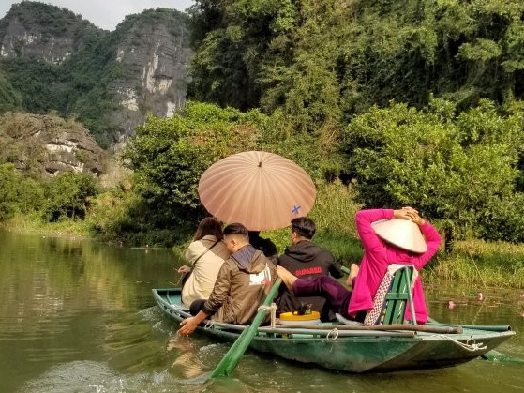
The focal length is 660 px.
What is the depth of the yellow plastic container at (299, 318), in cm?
617.6
